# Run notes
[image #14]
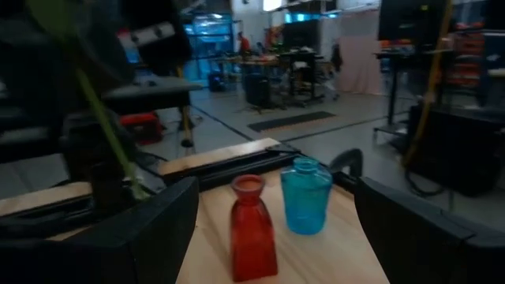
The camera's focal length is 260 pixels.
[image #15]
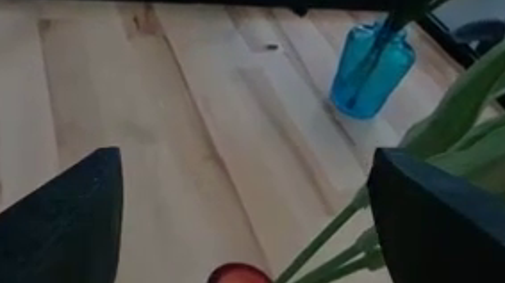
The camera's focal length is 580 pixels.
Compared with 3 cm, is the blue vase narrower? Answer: nope
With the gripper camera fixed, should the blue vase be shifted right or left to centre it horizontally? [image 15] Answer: left
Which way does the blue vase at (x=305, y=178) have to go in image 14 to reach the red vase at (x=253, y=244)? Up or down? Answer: down
